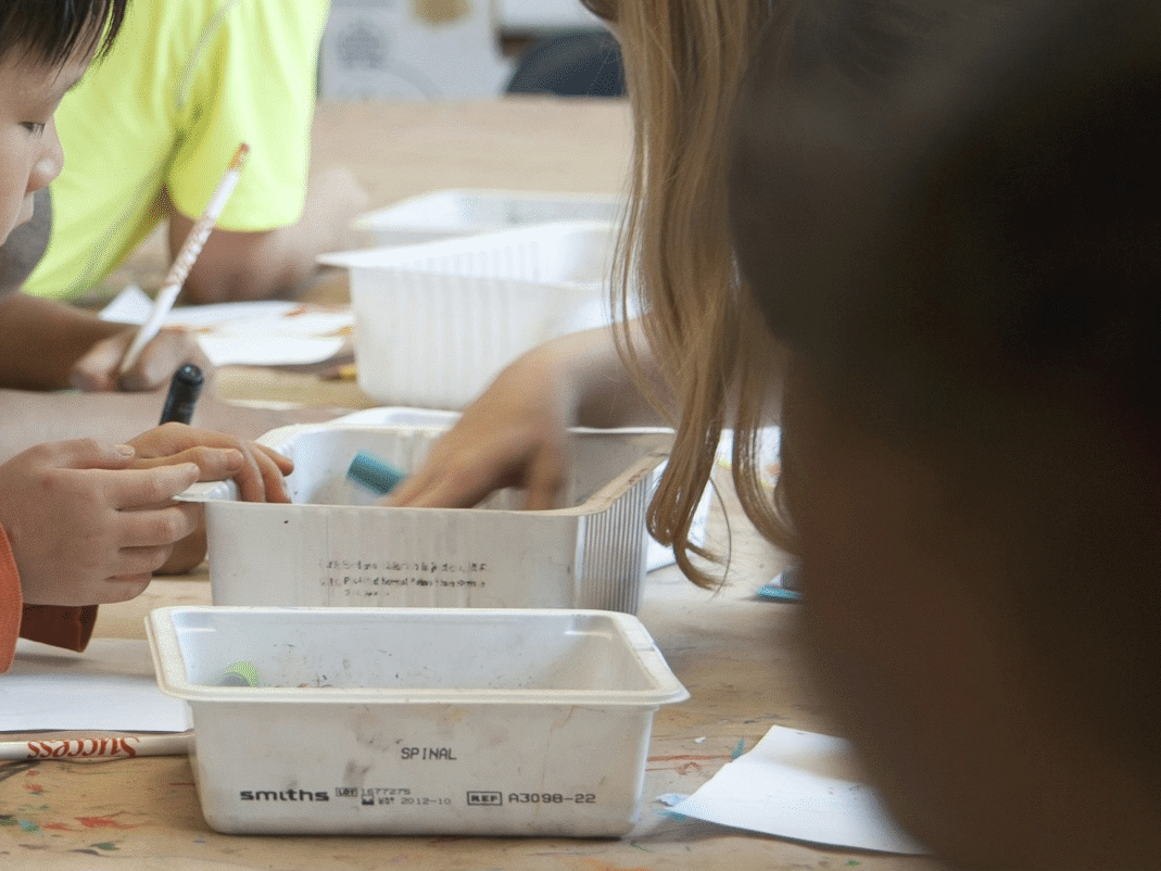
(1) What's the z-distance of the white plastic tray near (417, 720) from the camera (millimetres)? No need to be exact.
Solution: It's about 1076 millimeters away.
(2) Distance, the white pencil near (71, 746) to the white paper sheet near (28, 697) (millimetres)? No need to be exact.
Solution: Around 79 millimeters, point to point.
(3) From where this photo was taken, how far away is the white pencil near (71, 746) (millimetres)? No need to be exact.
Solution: 1151 millimeters, roughly.
